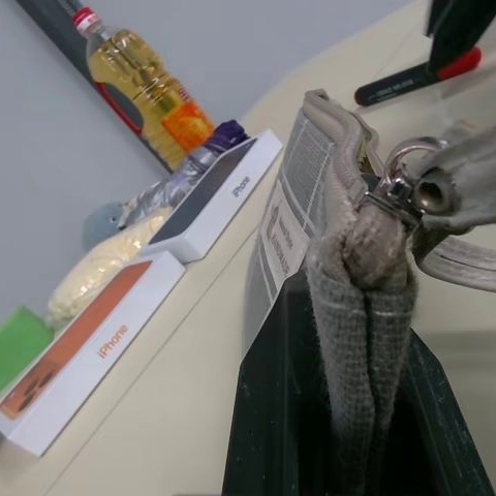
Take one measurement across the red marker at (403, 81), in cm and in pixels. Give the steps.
Real size ≈ 11.5 cm
Endpoints: (354, 98), (481, 55)
Size in pixels = sqrt((481 - 354)^2 + (98 - 55)^2) = 134 px
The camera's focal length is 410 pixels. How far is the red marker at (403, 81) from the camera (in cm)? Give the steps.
Distance from the camera = focal length * real size / size in pixels = 410 * 11.5 / 134 = 35.2 cm
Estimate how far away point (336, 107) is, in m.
0.128
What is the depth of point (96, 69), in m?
0.543
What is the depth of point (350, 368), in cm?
5.6
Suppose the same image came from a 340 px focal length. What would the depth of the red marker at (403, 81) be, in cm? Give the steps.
Distance from the camera = focal length * real size / size in pixels = 340 * 11.5 / 134 = 29.2 cm
